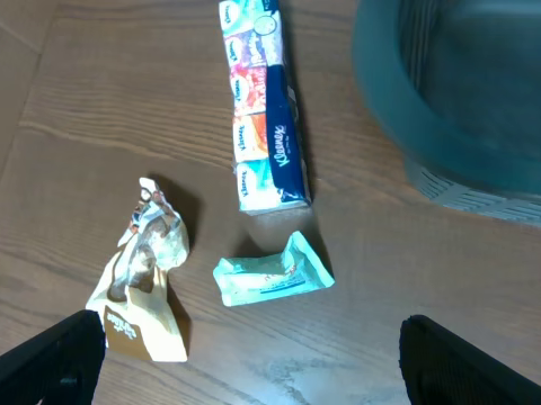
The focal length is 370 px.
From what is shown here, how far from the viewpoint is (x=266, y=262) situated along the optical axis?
1.323ft

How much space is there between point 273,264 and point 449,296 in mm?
184

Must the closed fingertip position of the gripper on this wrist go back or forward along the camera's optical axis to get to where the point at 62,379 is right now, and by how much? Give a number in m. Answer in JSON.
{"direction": "back", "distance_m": 0.019}

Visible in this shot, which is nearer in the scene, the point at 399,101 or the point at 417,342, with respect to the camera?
the point at 417,342

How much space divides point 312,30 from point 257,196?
239 mm

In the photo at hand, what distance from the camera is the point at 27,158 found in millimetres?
550

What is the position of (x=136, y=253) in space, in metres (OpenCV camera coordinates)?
(-0.160, 0.061, 0.429)

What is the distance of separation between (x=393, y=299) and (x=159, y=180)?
1.066ft

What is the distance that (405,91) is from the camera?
153mm

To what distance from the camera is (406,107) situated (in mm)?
153

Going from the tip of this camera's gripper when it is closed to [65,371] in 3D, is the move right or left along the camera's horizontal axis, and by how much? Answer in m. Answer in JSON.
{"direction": "left", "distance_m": 0.038}

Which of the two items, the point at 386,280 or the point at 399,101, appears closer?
the point at 399,101

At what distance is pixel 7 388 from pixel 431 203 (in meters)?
0.411

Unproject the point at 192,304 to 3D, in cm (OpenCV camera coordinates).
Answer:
(-9.7, 12.6, 44.8)

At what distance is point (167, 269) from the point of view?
0.448 metres

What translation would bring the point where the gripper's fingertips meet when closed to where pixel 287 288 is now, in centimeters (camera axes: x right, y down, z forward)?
(2.4, 5.6, 29.0)

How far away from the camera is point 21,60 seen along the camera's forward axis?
21.78 inches

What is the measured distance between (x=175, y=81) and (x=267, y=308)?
33.3cm

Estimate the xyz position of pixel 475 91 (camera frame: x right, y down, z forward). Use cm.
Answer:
(21.1, -11.5, 38.7)

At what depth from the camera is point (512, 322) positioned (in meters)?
0.370

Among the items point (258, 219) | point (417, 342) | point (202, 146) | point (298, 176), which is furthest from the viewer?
point (202, 146)

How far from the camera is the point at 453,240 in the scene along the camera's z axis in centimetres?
39.4

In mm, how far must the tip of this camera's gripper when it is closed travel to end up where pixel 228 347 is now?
364

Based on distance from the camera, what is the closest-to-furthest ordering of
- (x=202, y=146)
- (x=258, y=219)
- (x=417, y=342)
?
(x=417, y=342), (x=258, y=219), (x=202, y=146)

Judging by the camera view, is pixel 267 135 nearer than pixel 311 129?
Yes

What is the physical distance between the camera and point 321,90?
45.7 cm

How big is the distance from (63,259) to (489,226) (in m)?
0.536
